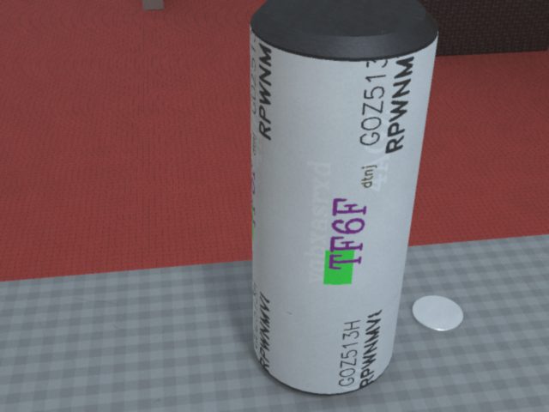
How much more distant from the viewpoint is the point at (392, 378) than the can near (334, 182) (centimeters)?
6.2 cm

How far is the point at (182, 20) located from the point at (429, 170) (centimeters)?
119.7 cm

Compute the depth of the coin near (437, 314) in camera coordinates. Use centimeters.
28.7 cm

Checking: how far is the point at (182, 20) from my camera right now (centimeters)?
244.6 cm

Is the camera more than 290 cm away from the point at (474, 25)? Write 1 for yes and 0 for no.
0

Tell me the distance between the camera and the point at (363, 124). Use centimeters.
19.0 cm

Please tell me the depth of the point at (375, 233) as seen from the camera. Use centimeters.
21.3 cm

